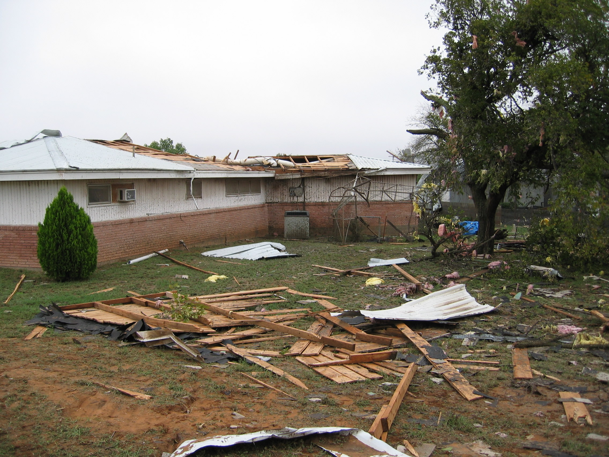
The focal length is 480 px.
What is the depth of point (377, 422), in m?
4.59
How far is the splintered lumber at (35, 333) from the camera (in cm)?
762.1
